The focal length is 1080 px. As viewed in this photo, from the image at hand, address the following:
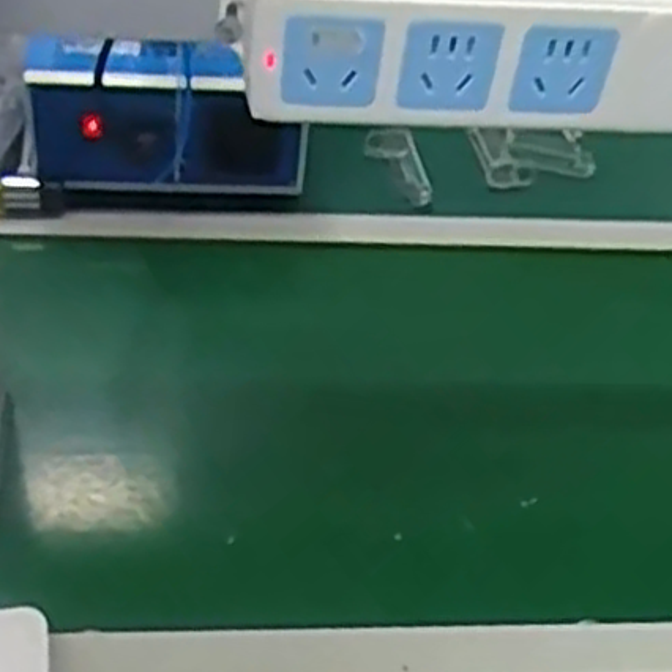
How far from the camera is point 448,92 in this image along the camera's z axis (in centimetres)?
39.8

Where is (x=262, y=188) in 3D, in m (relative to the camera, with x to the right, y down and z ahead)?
(-0.069, -0.138, 1.021)

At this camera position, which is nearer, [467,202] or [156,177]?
[156,177]

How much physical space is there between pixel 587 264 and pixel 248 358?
1.125ft

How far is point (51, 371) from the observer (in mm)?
879

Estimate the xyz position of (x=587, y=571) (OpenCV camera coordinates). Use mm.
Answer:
(178, 167, 757)

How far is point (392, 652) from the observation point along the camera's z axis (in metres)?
0.68

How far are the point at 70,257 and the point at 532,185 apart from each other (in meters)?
0.47

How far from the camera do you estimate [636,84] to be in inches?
15.92

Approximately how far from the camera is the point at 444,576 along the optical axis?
75.6cm

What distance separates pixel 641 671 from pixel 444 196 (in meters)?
0.53

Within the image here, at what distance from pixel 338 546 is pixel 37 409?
0.28 meters

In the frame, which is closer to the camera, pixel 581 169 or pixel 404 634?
pixel 404 634

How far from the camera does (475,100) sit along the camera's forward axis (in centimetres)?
40.2

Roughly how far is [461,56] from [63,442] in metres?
0.55

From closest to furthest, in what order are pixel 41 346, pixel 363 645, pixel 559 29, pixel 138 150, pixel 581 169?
pixel 559 29
pixel 363 645
pixel 41 346
pixel 138 150
pixel 581 169

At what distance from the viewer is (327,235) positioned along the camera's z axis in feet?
3.33

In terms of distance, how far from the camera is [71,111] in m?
0.97

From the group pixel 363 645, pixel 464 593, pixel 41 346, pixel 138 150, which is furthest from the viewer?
pixel 138 150

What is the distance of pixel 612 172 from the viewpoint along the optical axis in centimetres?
116.5

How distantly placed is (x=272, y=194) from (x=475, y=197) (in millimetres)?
210

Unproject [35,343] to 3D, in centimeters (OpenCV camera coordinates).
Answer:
(-25.0, 0.6, 89.1)

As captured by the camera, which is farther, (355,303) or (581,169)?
(581,169)
